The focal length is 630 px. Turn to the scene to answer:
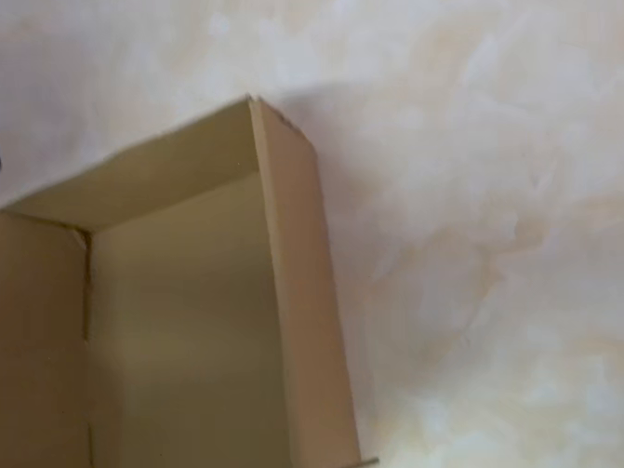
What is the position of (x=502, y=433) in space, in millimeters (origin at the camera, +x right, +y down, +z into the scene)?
(77, 75, 238)

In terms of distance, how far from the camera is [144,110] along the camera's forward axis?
1.246 ft

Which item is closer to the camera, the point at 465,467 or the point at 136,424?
the point at 465,467

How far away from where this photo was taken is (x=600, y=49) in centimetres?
25.4

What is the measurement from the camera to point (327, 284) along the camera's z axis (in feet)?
0.937

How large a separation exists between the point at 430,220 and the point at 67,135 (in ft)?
0.777

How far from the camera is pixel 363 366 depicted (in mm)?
276

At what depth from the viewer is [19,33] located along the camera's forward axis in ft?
1.485

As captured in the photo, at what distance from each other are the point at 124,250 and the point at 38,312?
49 mm

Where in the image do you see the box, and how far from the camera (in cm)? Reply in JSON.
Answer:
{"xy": [174, 343], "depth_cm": 33.0}

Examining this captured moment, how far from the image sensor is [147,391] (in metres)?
0.331

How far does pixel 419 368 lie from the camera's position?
26.2 cm

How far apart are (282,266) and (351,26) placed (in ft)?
0.436

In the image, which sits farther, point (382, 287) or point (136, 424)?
point (136, 424)

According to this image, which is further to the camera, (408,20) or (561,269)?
(408,20)

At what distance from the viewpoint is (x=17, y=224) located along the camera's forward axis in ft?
1.132

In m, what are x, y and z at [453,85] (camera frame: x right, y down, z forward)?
(0.067, -0.064, 0.285)

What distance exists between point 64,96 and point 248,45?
0.426 feet
